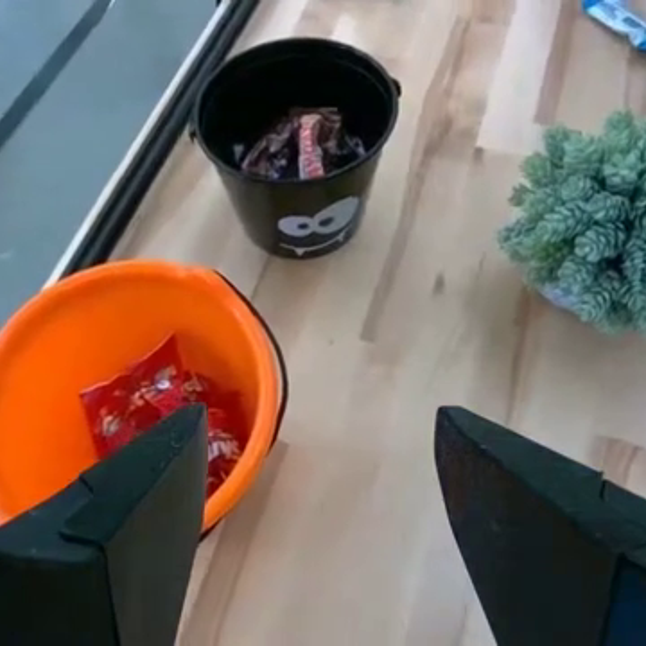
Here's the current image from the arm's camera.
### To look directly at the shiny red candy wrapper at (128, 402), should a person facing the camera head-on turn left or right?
right

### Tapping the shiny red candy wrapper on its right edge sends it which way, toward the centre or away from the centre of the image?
away from the centre

